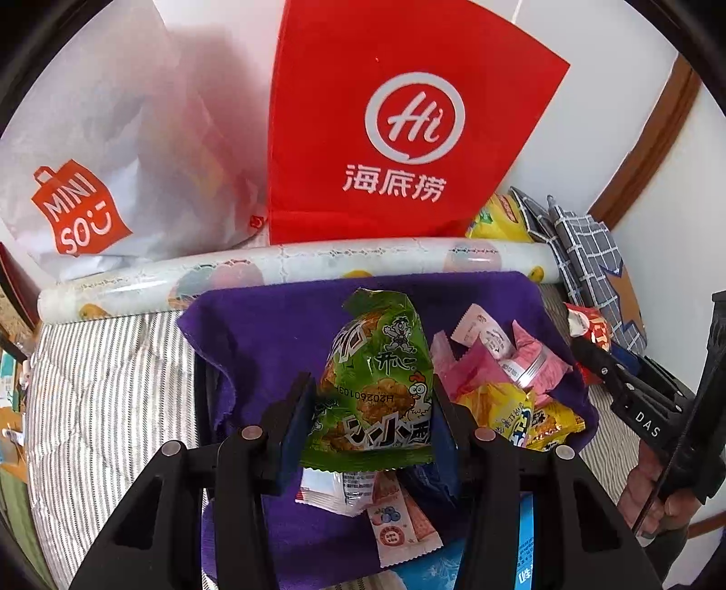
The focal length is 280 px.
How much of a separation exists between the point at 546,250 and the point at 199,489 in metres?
0.432

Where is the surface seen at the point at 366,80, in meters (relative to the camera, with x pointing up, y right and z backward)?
(0.162, -0.001, -0.148)

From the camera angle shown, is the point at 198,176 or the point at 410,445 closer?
the point at 410,445

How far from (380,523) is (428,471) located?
0.041 m

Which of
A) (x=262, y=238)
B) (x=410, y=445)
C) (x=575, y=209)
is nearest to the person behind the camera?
(x=410, y=445)

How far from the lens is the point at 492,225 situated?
32.7 centimetres

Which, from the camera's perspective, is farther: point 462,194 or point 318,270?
point 462,194

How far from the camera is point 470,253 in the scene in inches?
10.65

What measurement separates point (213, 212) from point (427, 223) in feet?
0.695

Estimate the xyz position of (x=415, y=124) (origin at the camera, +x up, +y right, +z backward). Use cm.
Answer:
(14.8, 3.8, -18.5)

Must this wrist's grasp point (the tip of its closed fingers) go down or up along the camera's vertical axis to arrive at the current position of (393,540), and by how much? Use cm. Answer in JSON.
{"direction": "down", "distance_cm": 9.2}

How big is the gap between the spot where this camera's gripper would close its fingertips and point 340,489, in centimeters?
7.1

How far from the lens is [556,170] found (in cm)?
37.8

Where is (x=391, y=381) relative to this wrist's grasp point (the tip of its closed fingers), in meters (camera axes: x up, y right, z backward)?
(0.008, 0.009, 0.029)

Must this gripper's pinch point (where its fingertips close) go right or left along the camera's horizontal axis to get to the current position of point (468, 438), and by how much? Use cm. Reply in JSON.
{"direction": "right", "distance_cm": 3.0}

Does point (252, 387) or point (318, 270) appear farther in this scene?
point (318, 270)

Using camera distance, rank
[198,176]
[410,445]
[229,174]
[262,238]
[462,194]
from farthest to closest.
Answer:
[262,238] → [462,194] → [229,174] → [198,176] → [410,445]

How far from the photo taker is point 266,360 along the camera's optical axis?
0.658 ft

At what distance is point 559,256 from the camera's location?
332 millimetres

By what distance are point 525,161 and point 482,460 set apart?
46.6cm

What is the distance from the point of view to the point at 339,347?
112 mm

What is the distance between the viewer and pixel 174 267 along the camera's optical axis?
0.590ft

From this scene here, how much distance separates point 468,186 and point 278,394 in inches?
10.00

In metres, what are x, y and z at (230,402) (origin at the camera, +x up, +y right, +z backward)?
(-0.060, -0.090, -0.158)

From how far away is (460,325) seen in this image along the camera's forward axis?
25.8 centimetres

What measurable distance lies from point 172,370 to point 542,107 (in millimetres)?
390

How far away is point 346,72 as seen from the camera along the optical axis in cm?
14.0
